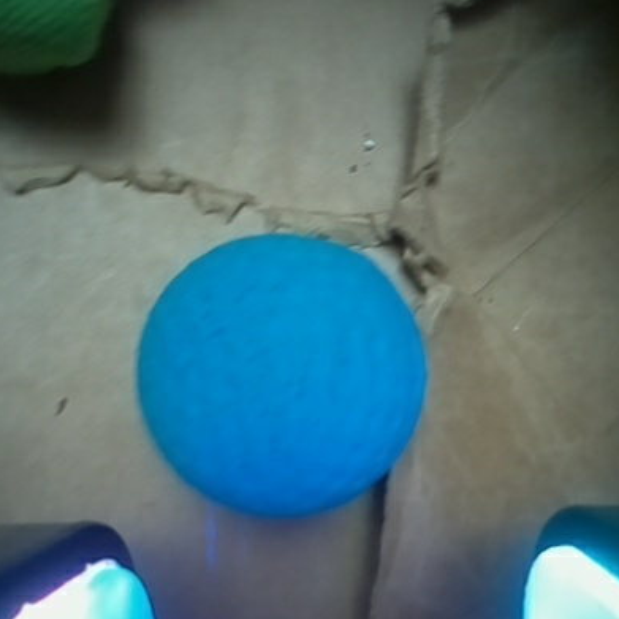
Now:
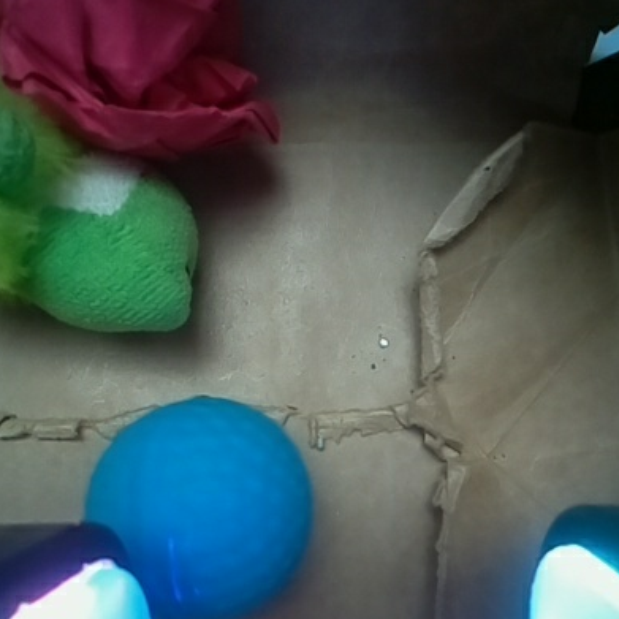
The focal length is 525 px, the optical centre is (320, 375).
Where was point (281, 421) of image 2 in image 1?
[232, 210]
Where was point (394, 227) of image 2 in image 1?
[401, 16]
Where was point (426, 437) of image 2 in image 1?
[406, 253]
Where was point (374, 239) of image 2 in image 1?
[376, 25]
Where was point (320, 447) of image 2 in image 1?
hidden
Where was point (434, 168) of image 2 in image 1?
out of view
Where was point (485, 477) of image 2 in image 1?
[467, 317]
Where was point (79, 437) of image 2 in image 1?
out of view
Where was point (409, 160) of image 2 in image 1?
out of view
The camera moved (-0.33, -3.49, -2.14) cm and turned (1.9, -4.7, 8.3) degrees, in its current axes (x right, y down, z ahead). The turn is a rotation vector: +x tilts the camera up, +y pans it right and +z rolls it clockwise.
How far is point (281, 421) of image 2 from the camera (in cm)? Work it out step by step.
In image 1: (232, 210)
Lens distortion: small
Without the rotation = (232, 210) rotated by (-1.9, 4.7, -8.3) degrees = (255, 242)
Disparity in y = 242 − 421 = -179 px
Pixels from centre = 242 − 375 = -133 px
Depth = (focal length × move down − pixels from centre × move ahead) / disparity = (525 × (-3.49) − (-133) × (-2.14)) / (-179) = (-1832.25 − 284.62) / (-179) = -2116.87 / (-179) = 11.8 cm
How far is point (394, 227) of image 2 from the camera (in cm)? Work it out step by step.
In image 1: (401, 16)
Lens distortion: too large to triangulate
Depth ≈ 12.2 cm
